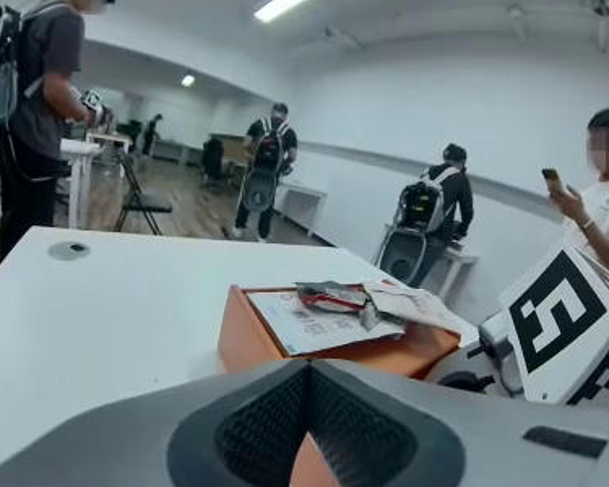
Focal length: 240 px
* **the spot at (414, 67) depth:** 94.5 inches
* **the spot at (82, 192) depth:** 67.9 inches
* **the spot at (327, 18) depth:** 103.8 inches
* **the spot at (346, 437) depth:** 2.9 inches
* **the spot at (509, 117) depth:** 66.9 inches
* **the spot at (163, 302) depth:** 11.1 inches
